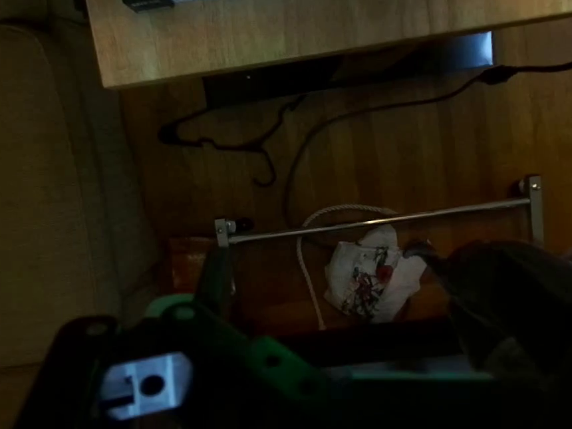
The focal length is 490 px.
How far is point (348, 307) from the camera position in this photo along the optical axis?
4.167 ft

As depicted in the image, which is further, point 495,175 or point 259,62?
point 495,175

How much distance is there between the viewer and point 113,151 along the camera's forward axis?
41.51 inches

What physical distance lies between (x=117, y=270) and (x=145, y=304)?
185mm

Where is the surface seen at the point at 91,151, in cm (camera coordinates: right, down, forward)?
(-36.3, -11.8, 89.9)

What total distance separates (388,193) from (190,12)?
852mm

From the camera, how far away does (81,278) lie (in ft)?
2.75

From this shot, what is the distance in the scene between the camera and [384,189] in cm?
122.5

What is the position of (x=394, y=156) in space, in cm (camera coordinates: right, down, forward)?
(26.6, -14.2, 120.8)

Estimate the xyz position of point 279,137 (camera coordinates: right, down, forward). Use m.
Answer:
(-0.017, -0.194, 1.224)

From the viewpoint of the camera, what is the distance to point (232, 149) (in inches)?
49.17

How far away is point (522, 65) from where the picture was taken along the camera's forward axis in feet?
3.76

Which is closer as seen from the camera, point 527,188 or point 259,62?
point 259,62

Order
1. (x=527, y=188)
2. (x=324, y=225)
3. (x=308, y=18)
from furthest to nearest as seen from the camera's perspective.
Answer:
(x=324, y=225)
(x=527, y=188)
(x=308, y=18)

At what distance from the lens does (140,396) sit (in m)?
0.11

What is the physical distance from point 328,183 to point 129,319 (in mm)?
573

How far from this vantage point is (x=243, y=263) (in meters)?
1.30

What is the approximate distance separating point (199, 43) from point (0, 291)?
24.21 inches

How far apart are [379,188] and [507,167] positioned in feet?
1.00

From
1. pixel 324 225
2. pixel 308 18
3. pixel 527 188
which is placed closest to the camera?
pixel 308 18

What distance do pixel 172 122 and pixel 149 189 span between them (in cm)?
18.7

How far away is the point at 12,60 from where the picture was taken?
0.76m

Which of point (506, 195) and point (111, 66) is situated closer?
point (111, 66)
